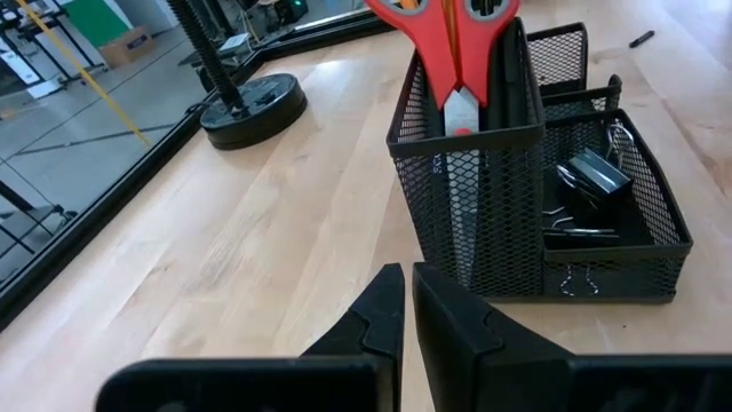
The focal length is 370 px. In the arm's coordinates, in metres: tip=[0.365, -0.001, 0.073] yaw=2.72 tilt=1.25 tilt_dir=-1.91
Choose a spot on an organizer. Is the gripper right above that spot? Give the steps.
Organizer: at (526, 196)
Spot straight below the gripper: (440, 397)
Error right in the image ≈ 0.049 m
Error up in the image ≈ 0.040 m
Image right, in the arm's axes = (cos(yaw), sin(yaw)) = (cos(2.72), sin(2.72)) = (-0.912, 0.409)
Image up, in the arm's axes = (-sin(yaw), cos(yaw)) = (-0.409, -0.912)
Move = error right × image right + error up × image up = 0.049 × (-0.912, 0.409) + 0.040 × (-0.409, -0.912) = (-0.061, -0.016) m
Goal = tip + move = (0.365, -0.001) + (-0.061, -0.016) = (0.304, -0.017) m
Distance to move = √((-0.061)² + (-0.016)²) = 0.063 m
Lined up (within 0.02 m)? 0.063 ≥ 0.02, so no
